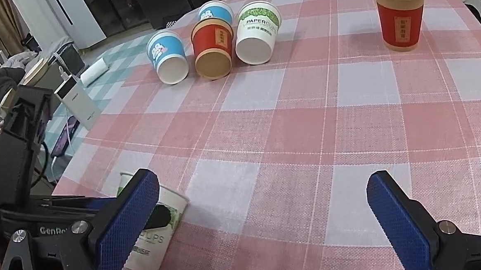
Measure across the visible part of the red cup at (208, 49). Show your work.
Actual size ≈ 6.0 cm
Edges: (193, 49), (232, 49)
Size in the image = 232 - 193 = 39 px
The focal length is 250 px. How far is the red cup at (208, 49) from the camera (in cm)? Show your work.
Depth = focal length × actual size / size in the image = 250 × 6.0 / 39 = 38.5 cm
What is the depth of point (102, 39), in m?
2.431
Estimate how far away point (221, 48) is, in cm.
36.3
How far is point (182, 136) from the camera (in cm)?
32.1
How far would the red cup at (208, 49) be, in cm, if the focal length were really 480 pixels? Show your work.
Depth = focal length × actual size / size in the image = 480 × 6.0 / 39 = 73.8 cm
